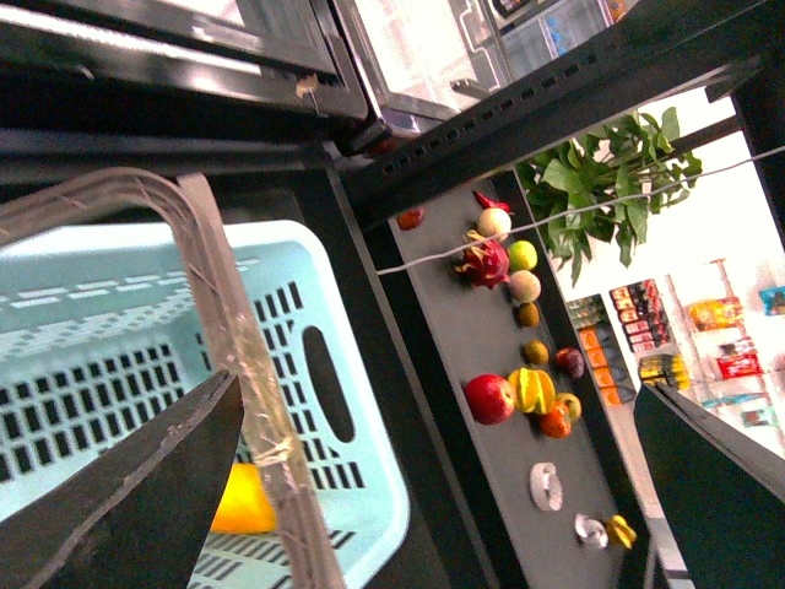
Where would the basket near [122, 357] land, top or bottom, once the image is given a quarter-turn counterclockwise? Bottom
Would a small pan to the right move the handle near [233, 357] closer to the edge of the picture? Yes
